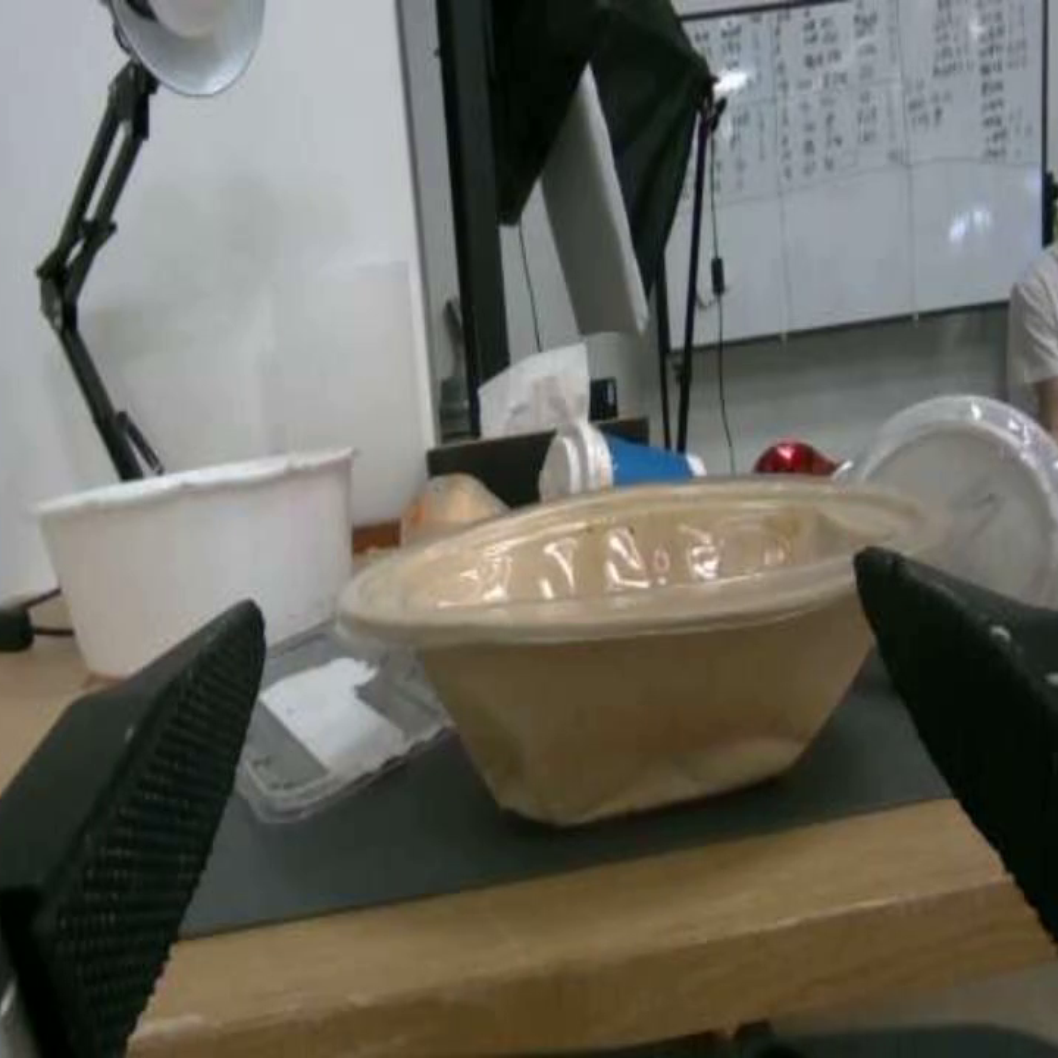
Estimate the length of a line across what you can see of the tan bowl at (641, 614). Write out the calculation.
True span: about 11.2 cm
Edges: (613, 491), (684, 800)
Apparent span = sqrt((684 - 613)^2 + (800 - 491)^2) = 317 px
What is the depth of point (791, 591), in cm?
18.7
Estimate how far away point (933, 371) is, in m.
3.064
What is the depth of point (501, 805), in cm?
25.2
